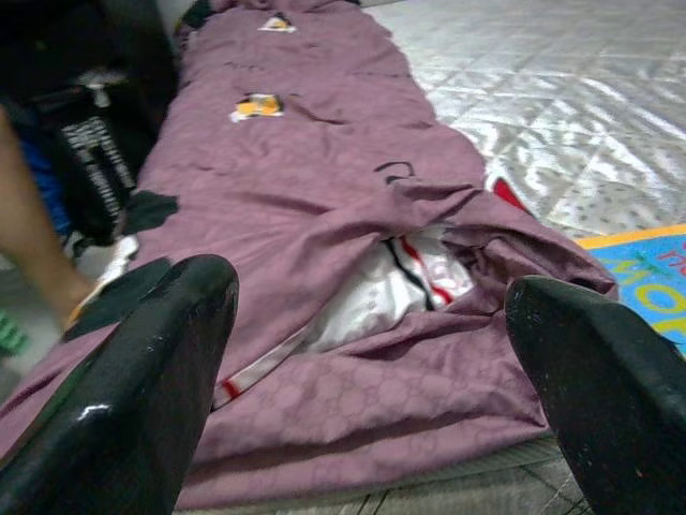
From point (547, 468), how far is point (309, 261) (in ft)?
0.61

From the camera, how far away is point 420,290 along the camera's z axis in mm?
320

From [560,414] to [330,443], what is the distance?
0.603 ft

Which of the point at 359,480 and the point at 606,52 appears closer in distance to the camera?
the point at 359,480

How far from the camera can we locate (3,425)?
0.936 ft

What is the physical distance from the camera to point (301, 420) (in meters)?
0.25

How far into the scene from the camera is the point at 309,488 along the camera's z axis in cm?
24.2

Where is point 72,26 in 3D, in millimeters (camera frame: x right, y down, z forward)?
(-578, -486, 911)

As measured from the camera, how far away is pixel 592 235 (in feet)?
1.30

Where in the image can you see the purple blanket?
(322, 215)

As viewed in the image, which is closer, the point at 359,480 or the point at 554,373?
the point at 554,373

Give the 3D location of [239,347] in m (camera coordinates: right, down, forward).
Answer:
(-0.067, 0.056, 0.270)

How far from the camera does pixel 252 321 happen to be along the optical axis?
0.898ft

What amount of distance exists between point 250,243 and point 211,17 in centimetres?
102.2

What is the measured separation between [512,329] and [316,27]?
1.06 m

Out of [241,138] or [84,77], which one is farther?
[84,77]

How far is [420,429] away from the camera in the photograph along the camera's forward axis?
23.9cm

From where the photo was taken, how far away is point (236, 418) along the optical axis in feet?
0.83
